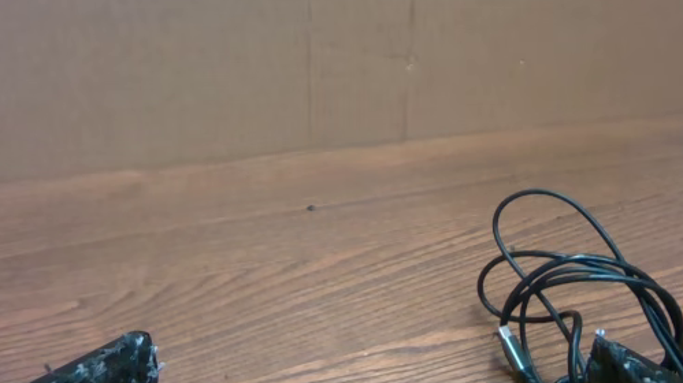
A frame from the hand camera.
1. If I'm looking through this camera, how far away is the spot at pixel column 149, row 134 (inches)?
About 22.8 inches from the camera.
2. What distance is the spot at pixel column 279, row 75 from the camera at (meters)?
I'd say 0.592 meters.
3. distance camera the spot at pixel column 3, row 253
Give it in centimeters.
Roughly 42.4 centimeters.
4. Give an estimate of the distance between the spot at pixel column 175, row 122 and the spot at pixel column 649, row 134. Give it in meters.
approx 0.739 meters
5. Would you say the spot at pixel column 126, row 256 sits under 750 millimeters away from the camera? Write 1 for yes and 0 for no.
1
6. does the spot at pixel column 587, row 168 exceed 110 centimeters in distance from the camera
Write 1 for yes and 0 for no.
0
